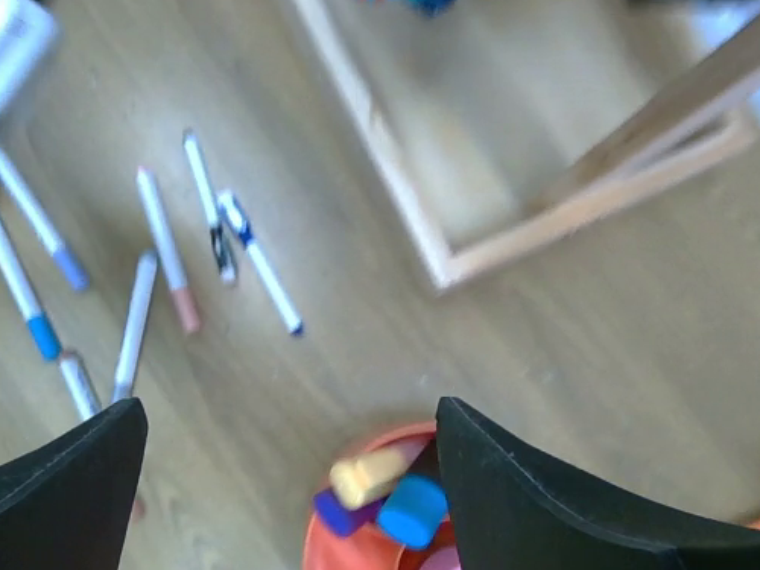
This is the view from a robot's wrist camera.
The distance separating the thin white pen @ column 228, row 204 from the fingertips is 29.7cm.
